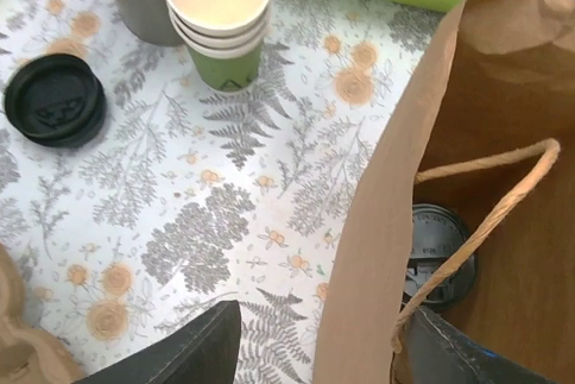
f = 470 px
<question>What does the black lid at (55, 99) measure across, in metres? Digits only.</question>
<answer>0.094</answer>
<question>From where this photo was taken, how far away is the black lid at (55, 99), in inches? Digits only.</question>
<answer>18.2</answer>
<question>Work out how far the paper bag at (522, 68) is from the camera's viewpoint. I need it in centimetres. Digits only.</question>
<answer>25.9</answer>
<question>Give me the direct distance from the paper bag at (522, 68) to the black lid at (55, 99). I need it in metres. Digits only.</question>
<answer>0.434</answer>
